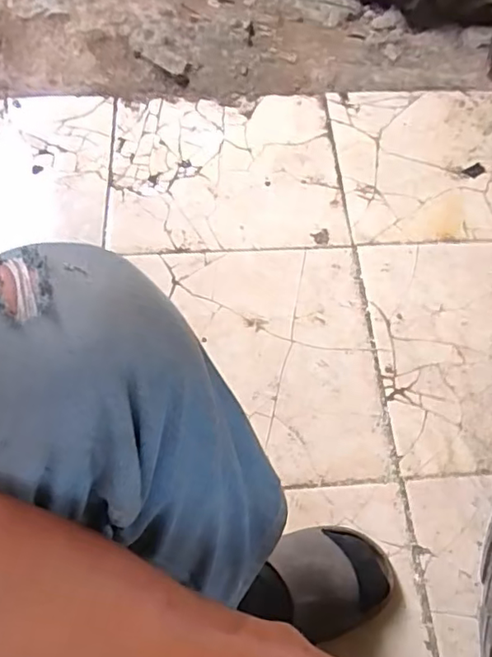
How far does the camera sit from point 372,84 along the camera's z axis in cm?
117.0

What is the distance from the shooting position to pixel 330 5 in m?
1.341

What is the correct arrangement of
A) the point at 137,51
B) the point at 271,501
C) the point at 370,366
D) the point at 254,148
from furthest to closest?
the point at 137,51
the point at 254,148
the point at 370,366
the point at 271,501

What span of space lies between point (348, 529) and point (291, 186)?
0.610 metres

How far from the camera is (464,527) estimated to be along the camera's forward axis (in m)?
0.677

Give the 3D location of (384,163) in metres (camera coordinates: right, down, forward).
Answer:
(0.252, -0.284, 1.042)

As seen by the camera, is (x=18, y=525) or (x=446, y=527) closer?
(x=18, y=525)

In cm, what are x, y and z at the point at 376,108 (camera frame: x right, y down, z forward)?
(25.6, -41.2, 113.6)

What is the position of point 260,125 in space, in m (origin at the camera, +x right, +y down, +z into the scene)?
(0.033, -0.368, 1.117)

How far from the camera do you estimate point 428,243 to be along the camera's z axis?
948mm

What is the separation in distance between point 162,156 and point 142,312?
0.837m

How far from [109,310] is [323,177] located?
0.820 metres

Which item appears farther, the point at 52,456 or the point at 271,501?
the point at 271,501

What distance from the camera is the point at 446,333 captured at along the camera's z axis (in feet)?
2.765

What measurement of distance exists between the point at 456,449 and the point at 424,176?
1.721 feet

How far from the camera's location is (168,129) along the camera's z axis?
111.7cm

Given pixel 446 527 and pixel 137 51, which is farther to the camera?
pixel 137 51

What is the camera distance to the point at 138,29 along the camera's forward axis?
128.1 centimetres

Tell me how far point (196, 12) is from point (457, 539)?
1.189 m

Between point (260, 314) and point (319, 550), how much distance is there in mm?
366

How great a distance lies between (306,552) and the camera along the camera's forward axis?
2.006ft

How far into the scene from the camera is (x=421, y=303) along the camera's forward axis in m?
0.876

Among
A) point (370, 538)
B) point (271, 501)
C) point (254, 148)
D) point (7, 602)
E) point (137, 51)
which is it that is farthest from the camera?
point (137, 51)
